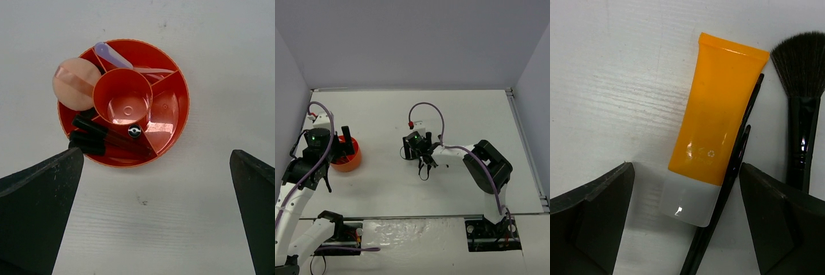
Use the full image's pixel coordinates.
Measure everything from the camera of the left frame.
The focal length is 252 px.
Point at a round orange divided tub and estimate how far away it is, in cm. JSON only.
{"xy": [168, 112], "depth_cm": 34.5}
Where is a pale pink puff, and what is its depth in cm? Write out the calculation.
Position in the image: (75, 82)
Opposite edges: (69, 108), (81, 58)
Size in pixels = sqrt((81 - 69)^2 + (108 - 58)^2) = 51 px
Real size ≈ 5.7 cm
Distance from the camera = focal length * real size / size in pixels = 252 * 5.7 / 51 = 28.2 cm
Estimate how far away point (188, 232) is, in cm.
35.8
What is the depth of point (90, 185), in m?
0.356
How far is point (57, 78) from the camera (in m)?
0.263
